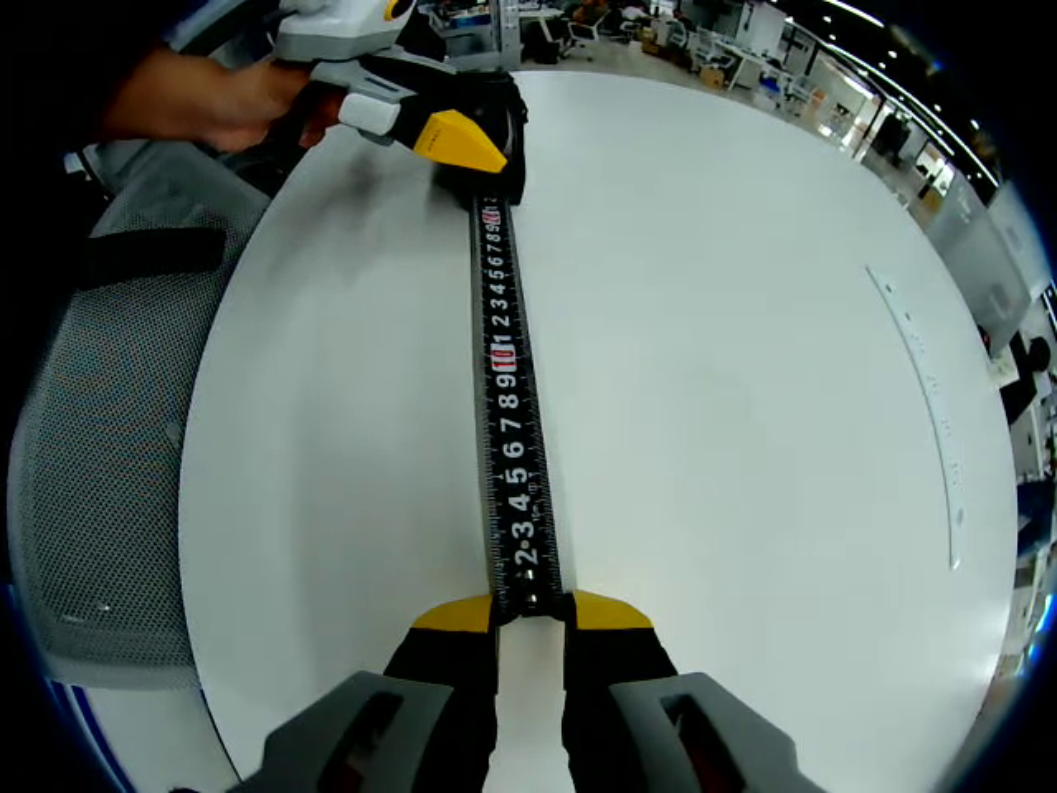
(1) Edge to edge, how wide is the black tape measure?
Solution: 2.3cm
(2) Give me the depth of the black tape measure.
Solution: 11.8cm
